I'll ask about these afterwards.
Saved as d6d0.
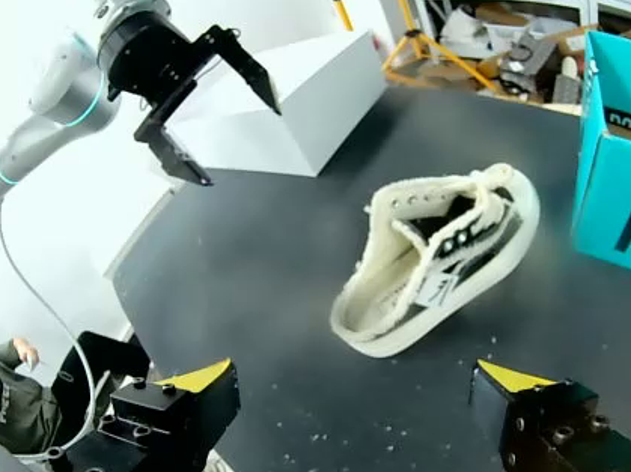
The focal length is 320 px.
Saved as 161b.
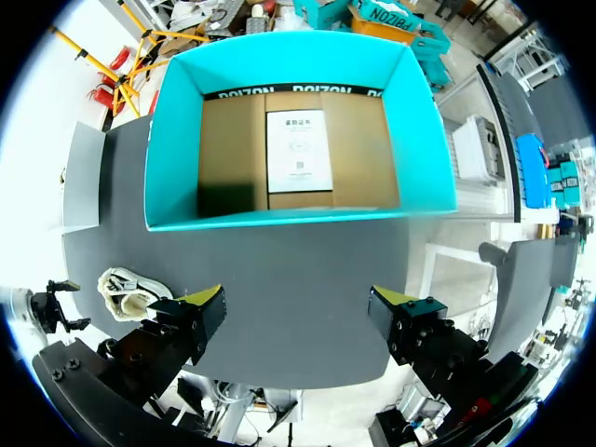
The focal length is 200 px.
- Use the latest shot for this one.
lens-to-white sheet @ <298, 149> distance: 13.6 inches
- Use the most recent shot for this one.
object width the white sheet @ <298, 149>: 4.5 inches
